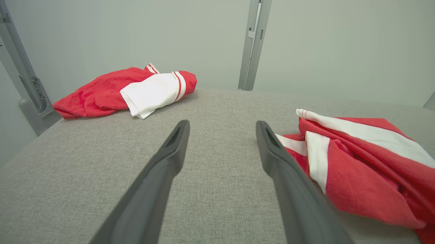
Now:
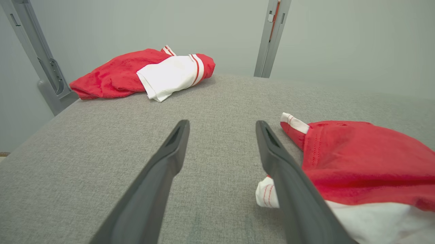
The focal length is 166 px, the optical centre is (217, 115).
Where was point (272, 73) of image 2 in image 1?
[255, 88]
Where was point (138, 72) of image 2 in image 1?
[121, 91]
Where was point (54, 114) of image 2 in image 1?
[37, 134]
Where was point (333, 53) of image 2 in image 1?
[309, 64]
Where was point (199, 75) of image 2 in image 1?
[182, 91]
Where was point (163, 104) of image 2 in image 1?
[146, 121]
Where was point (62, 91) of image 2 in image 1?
[44, 109]
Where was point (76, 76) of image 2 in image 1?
[60, 96]
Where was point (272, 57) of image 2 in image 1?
[254, 70]
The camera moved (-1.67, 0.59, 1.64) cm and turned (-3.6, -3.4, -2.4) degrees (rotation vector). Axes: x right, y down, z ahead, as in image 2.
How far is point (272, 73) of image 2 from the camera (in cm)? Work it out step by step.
In image 1: (255, 88)
Lens distortion: small
With the camera's turn undone = (255, 88) rotated by (3.6, 3.4, 2.4) degrees = (267, 79)
Shift in y = 79 - 73 = 6 px, too small to triangulate
Depth ≈ 74.4 cm
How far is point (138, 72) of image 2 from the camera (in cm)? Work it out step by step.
In image 1: (121, 91)
Lens distortion: small
With the camera's turn undone = (121, 91) rotated by (3.6, 3.4, 2.4) degrees = (134, 77)
Shift in y = 77 - 72 = 5 px, too small to triangulate
Depth ≈ 32.8 cm
